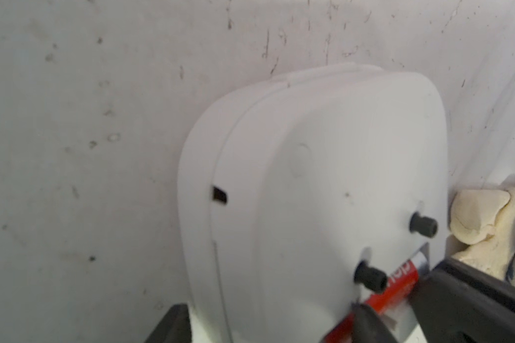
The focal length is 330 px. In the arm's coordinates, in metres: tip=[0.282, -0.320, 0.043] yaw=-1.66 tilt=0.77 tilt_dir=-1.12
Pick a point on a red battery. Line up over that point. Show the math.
Red battery: pixel (415, 268)
Where the gripper would land: (274, 323)
Error right in the picture ≈ 0.051 m
Error up in the picture ≈ 0.006 m
Picture right, in the arm's axes = (cos(yaw), sin(yaw)) = (cos(-1.66), sin(-1.66)) = (-0.089, -0.996)
Picture up, in the arm's axes = (-sin(yaw), cos(yaw)) = (0.996, -0.089)
Move = error right * picture right + error up * picture up = 0.051 * (-0.089, -0.996) + 0.006 * (0.996, -0.089) = (0.001, -0.051) m
New position = tip + move = (0.282, -0.320) + (0.001, -0.051) = (0.283, -0.371) m
Distance to move = sqrt(0.001^2 + (-0.051)^2) = 0.051 m
Lined up to begin with (within 0.02 m)? 0.051 >= 0.02, so no
